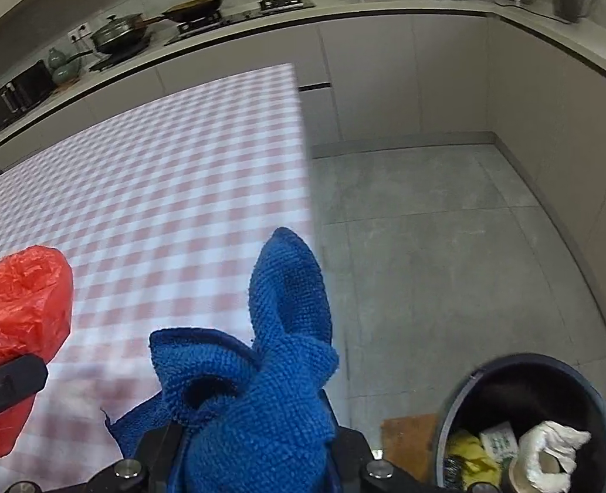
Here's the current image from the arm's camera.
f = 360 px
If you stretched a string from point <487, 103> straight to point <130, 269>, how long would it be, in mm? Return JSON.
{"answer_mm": 1976}

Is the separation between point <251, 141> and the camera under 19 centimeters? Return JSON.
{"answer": false}

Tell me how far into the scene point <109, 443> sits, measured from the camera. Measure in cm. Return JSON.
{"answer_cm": 15.9}

